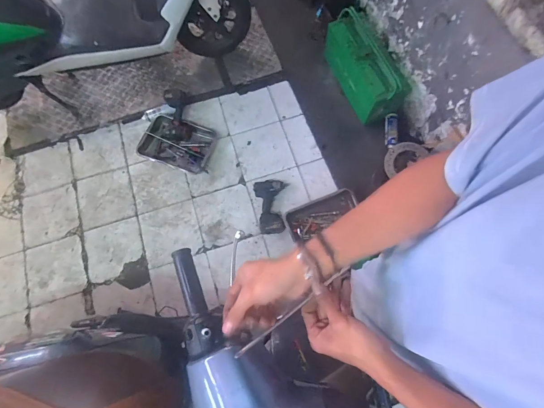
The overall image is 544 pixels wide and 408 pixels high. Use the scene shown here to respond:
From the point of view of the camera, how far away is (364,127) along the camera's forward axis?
5.542ft

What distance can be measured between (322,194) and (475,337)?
127.7 centimetres

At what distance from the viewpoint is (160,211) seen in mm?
1589

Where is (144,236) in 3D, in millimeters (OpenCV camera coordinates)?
(-670, 172, 1551)

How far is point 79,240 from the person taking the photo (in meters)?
1.557

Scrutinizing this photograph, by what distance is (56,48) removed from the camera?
1346mm

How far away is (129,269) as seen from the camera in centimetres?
150.2

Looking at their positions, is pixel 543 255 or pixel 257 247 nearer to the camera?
pixel 543 255

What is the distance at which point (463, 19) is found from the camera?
1193 mm

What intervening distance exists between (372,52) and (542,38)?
31.76 inches

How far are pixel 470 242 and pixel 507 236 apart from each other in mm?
46

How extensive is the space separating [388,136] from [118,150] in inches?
60.39

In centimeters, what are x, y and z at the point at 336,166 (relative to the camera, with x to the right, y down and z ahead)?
(35.7, -20.8, 165.3)

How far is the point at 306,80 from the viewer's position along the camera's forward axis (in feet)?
6.115

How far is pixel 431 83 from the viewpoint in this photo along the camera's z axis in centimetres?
147.4

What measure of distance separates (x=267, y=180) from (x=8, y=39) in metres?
1.286

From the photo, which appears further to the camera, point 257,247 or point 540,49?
point 257,247

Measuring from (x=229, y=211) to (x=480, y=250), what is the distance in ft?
4.429

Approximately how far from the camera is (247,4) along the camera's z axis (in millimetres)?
1658

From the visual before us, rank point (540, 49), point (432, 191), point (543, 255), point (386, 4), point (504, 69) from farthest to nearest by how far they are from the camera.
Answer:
point (386, 4), point (504, 69), point (540, 49), point (432, 191), point (543, 255)

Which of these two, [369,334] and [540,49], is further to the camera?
[540,49]

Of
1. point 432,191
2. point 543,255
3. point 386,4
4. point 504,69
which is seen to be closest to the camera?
point 543,255

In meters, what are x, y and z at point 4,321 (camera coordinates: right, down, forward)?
(-1.318, 0.578, 1.448)
